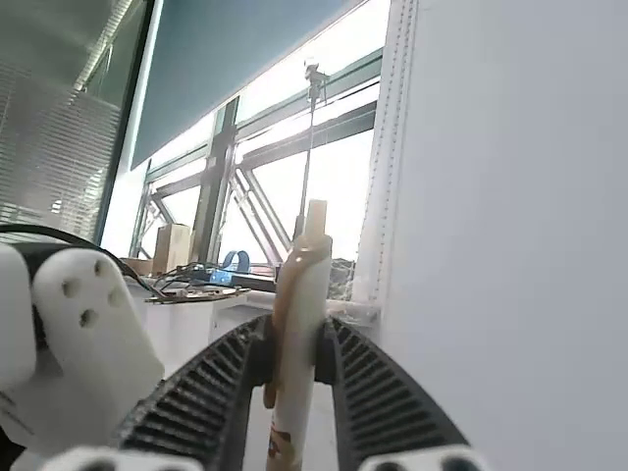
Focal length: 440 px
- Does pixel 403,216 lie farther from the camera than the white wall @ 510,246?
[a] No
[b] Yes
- b
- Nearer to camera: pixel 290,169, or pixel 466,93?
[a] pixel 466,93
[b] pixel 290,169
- a
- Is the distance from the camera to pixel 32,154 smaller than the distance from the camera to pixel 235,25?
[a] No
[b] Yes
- a
